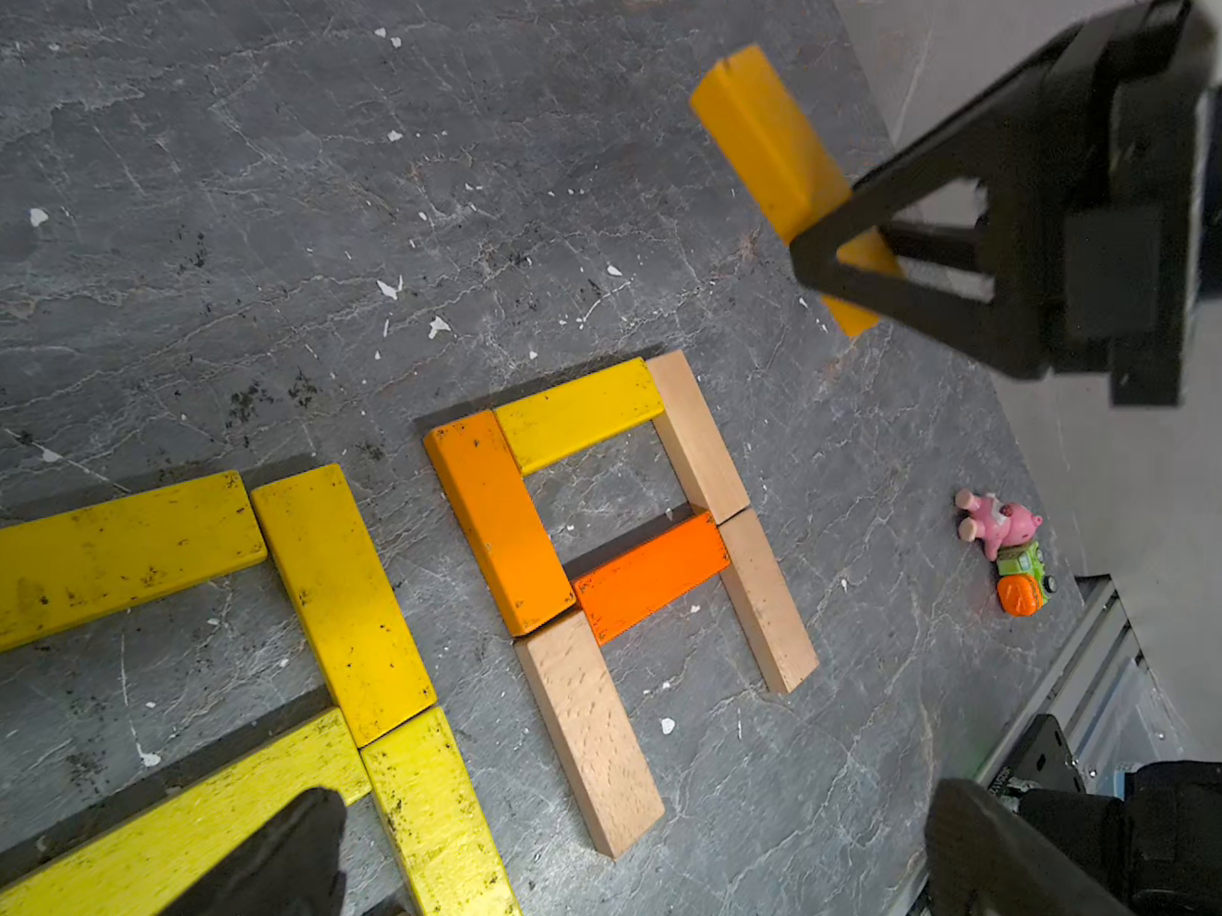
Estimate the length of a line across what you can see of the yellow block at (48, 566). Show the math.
Physical size ≈ 3.0 cm
Opposite edges: (34, 522), (69, 627)
Size in the image = sqrt((69 - 34)^2 + (627 - 522)^2) = 111 px
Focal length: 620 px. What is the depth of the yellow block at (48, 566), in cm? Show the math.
Distance from the camera = focal length * physical size / size in the image = 620 * 3.0 / 111 = 16.8 cm
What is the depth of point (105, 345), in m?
0.209
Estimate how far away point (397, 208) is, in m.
0.282
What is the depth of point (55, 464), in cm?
19.4
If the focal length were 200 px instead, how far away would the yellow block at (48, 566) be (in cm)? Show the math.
Distance from the camera = focal length * physical size / size in the image = 200 * 3.0 / 111 = 5.4 cm
